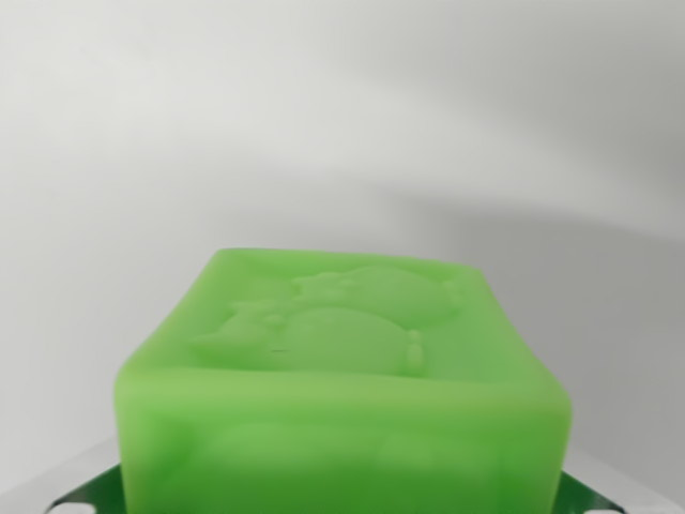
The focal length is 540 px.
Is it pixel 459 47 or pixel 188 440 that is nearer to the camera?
pixel 188 440

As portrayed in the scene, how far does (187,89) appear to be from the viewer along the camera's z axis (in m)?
0.177

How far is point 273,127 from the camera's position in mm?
181

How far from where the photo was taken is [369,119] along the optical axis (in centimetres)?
18.0

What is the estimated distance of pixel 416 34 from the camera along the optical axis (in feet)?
0.564

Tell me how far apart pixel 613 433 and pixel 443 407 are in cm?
17.7

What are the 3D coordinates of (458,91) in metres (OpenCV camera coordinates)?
(0.035, -0.054, 0.177)

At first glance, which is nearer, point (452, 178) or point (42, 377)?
point (452, 178)

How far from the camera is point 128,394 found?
0.069m

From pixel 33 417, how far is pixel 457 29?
211 millimetres

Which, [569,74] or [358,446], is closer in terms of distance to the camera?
[358,446]

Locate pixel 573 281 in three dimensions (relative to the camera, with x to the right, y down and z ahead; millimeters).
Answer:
(80, 8, 195)

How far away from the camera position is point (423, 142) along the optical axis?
0.182m

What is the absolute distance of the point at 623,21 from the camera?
0.560ft

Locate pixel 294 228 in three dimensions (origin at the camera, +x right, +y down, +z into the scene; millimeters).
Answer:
(-20, -11, 190)

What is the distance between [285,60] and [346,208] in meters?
0.052

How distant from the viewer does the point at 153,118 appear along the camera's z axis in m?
0.180

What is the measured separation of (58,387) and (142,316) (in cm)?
4.6

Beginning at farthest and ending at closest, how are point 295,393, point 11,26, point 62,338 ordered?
point 62,338, point 11,26, point 295,393

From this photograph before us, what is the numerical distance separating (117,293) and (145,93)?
72mm

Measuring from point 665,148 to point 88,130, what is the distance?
0.192m

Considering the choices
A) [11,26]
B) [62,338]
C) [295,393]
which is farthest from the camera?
[62,338]

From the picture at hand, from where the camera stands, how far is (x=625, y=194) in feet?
0.611
